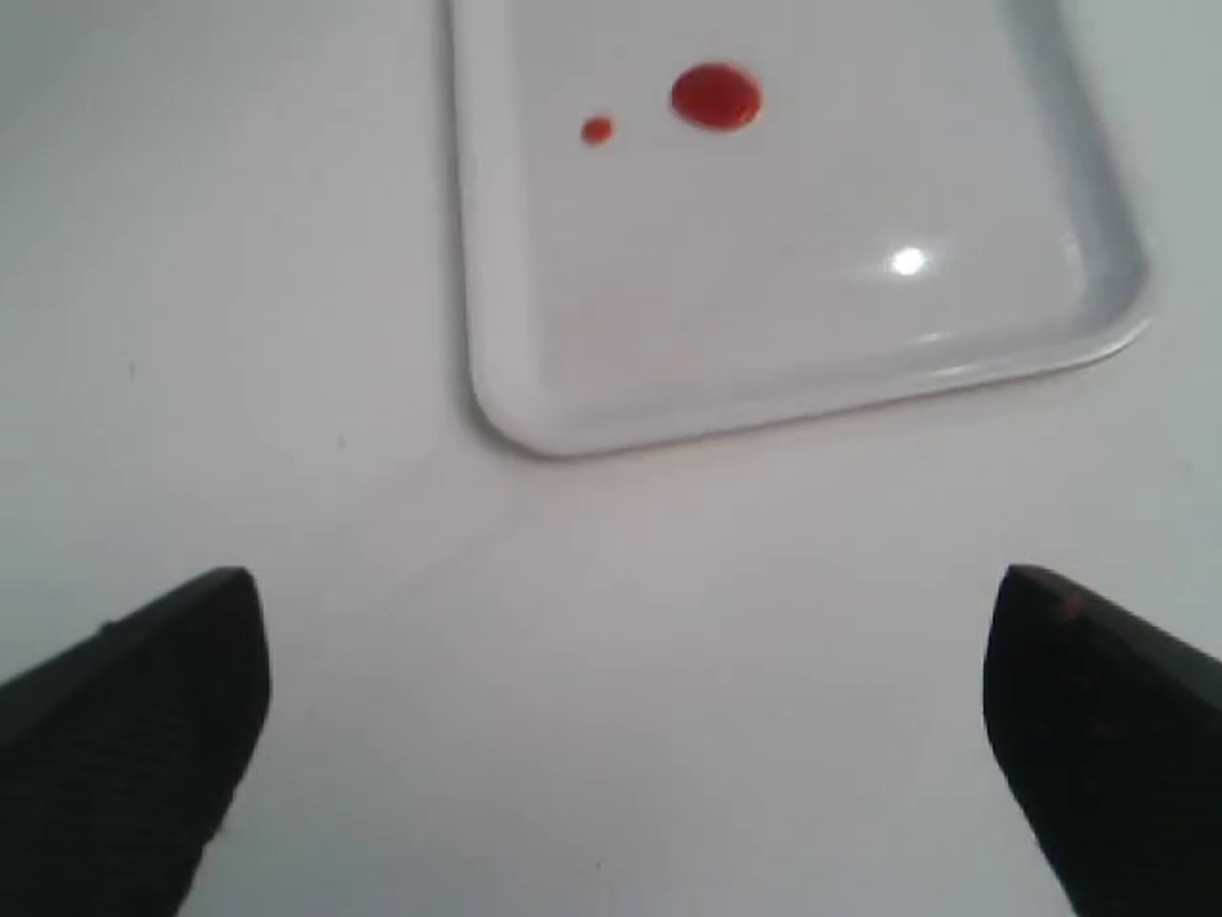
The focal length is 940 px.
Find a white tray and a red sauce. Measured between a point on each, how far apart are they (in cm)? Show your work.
White tray: at (913, 228), depth: about 28.3 cm
Red sauce: at (718, 96), depth: about 30.6 cm
Difference in the image plane: about 7.3 cm
Depth difference = 30.6 - 28.3 = 2.3 cm
Distance = sqrt(difference in the image plane^2 + depth difference^2) = sqrt(7.3^2 + 2.3^2) = 7.7 cm
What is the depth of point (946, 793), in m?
0.229
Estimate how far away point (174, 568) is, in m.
0.278
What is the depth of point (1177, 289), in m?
0.269
